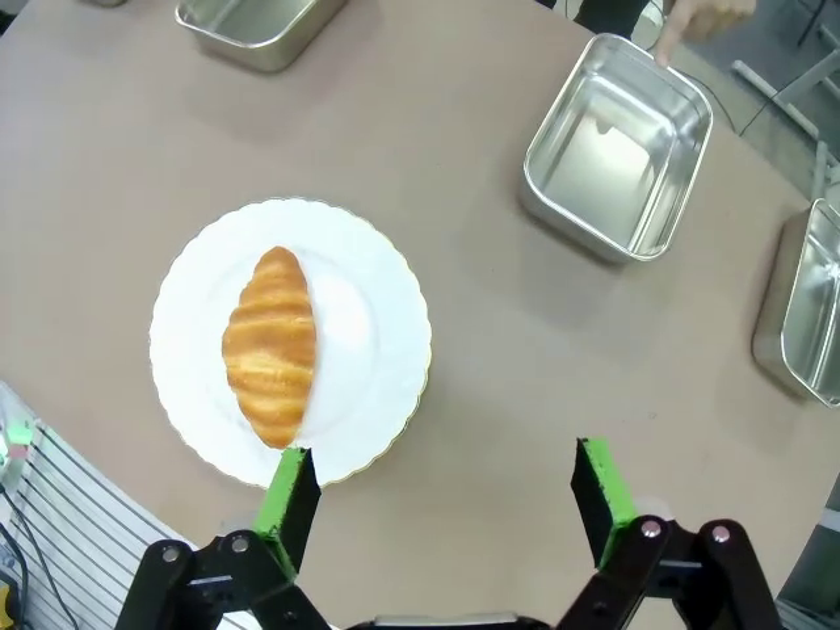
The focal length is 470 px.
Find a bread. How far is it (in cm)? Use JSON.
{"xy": [271, 345], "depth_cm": 31.2}
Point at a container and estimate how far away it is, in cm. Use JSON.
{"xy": [617, 164], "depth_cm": 37.8}
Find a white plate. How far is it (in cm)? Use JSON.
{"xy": [379, 394], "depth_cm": 34.9}
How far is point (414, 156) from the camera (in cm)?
37.2
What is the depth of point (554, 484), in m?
0.360
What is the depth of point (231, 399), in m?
0.347
